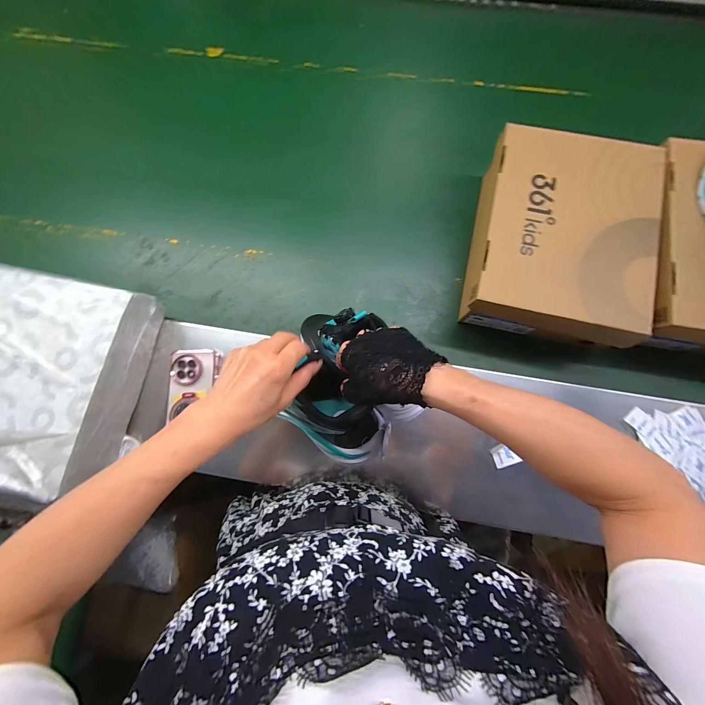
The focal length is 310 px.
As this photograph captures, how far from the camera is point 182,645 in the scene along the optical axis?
6.99 inches

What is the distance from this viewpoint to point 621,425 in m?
0.492

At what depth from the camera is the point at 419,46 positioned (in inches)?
32.12

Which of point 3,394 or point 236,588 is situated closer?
point 236,588

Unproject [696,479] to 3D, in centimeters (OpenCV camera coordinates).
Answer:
(49.2, 18.2, 43.7)

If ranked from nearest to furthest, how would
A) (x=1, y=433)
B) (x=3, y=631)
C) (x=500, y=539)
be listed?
(x=3, y=631)
(x=1, y=433)
(x=500, y=539)

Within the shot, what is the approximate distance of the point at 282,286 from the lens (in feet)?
1.873

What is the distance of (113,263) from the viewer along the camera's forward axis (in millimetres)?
578

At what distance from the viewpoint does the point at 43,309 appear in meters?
0.464

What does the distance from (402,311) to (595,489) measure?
0.379 metres

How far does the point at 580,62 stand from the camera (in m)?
0.965

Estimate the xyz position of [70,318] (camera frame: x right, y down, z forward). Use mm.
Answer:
(-421, -51, 458)

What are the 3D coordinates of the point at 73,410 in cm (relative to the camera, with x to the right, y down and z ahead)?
(-39.0, 8.1, 42.8)

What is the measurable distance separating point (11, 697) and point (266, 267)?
538 millimetres

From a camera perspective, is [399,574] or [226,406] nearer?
[399,574]

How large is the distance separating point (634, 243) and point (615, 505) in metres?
0.409

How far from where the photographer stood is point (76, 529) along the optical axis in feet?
0.722

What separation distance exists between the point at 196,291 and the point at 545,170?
61.6cm

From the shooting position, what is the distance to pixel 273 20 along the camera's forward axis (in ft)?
2.374

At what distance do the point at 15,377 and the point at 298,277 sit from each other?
441 mm

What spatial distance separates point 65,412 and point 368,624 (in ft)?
1.598

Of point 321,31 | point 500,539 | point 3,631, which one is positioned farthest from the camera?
point 321,31

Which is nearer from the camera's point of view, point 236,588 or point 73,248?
point 236,588
